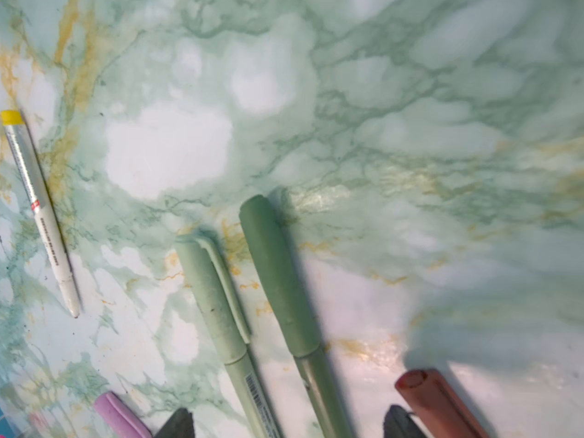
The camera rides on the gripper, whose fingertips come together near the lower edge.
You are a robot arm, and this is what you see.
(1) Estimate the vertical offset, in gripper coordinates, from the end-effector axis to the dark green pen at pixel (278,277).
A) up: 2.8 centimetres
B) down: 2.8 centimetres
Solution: A)
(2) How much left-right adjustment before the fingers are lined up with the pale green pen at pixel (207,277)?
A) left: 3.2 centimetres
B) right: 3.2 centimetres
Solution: A)
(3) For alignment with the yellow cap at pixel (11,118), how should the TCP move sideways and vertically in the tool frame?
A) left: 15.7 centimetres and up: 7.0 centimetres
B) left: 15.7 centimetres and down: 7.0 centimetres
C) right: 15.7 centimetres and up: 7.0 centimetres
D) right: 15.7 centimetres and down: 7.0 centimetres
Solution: A)
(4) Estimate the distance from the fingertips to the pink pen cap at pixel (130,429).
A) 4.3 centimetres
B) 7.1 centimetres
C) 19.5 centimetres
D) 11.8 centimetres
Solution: C)
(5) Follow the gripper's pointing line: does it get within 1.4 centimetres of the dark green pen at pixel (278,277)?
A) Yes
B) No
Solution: B)
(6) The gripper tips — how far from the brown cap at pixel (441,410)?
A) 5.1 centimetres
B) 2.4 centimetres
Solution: A)
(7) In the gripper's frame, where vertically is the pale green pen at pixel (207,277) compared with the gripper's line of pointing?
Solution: up: 1.7 centimetres
